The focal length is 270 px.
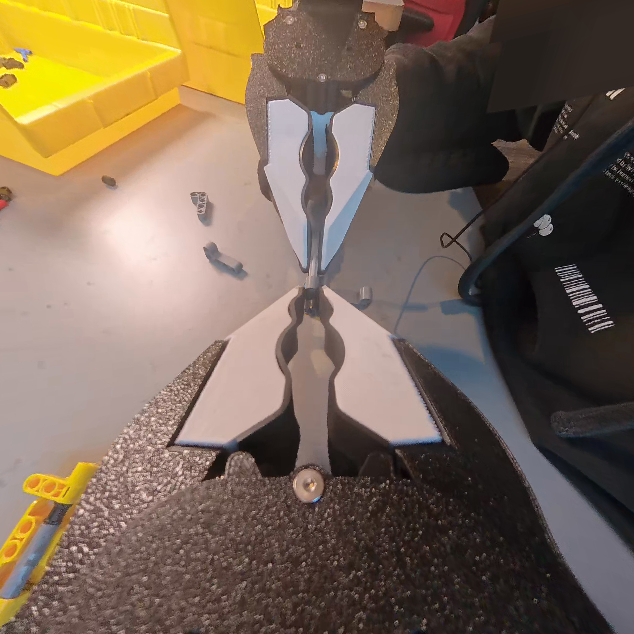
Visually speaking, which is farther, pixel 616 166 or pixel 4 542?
pixel 616 166

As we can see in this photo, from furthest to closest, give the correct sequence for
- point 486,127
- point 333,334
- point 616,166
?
point 486,127, point 616,166, point 333,334

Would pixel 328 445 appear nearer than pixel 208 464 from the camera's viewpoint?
No

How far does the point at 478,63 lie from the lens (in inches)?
10.43

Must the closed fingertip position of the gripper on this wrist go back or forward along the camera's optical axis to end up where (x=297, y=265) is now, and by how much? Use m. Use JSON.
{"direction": "forward", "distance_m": 0.074}

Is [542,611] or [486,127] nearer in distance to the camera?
[542,611]

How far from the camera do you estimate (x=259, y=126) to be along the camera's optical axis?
15.5 cm

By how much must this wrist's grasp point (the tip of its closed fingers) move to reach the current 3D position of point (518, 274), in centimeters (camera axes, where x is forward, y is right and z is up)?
(4.6, 15.0, 1.7)

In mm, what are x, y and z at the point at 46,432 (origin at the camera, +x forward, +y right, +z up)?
(148, -151, -64)

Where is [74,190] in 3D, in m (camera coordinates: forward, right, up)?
(0.247, -0.225, 0.118)

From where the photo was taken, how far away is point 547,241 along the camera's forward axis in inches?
7.08

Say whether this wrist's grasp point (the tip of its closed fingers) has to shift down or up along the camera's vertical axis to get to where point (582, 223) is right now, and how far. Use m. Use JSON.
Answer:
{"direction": "up", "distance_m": 0.043}

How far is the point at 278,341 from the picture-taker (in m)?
0.10

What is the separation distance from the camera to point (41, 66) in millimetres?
353

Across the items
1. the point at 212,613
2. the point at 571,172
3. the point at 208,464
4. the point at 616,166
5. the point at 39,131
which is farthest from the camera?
the point at 39,131

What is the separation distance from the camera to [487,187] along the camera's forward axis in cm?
31.3

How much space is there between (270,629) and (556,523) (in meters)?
0.19

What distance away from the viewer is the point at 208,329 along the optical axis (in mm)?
189

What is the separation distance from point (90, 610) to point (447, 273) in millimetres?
262

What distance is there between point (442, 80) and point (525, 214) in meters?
0.17

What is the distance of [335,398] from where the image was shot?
2.97 inches

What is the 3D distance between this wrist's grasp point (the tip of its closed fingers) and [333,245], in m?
0.03

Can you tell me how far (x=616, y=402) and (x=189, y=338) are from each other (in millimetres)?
243

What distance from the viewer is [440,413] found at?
71 millimetres

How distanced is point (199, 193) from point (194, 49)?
0.22 metres

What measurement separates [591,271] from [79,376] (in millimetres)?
310

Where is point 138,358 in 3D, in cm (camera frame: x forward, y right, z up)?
(17.4, -11.6, -2.7)
